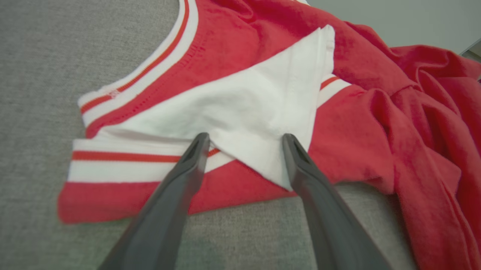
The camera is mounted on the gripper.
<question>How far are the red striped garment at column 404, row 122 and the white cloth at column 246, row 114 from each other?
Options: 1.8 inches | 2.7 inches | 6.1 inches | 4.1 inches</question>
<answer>4.1 inches</answer>
